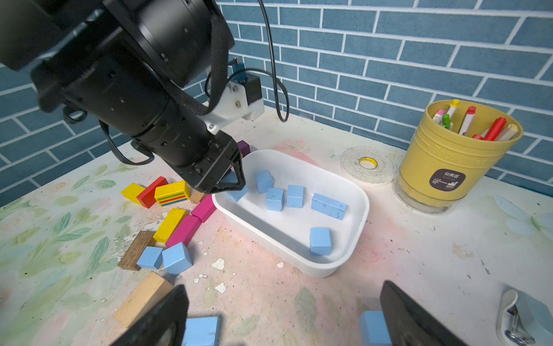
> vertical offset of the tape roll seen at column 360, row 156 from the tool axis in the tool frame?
down 8.1 centimetres
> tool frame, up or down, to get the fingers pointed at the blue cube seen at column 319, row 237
down
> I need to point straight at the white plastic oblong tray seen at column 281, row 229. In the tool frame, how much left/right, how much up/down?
right 0.1 centimetres and down 14.9 centimetres
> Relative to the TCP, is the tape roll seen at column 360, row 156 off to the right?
yes
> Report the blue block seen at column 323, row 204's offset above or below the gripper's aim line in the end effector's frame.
down 11.2 centimetres
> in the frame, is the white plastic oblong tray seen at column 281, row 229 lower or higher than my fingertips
higher
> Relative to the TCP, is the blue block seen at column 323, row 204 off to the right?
yes
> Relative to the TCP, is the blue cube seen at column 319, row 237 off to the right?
yes
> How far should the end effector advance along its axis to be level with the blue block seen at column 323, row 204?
24.0 centimetres
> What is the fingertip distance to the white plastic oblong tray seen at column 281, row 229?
26.4 centimetres
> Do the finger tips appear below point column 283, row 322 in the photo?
no
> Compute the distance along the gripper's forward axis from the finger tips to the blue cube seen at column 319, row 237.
17.7 centimetres
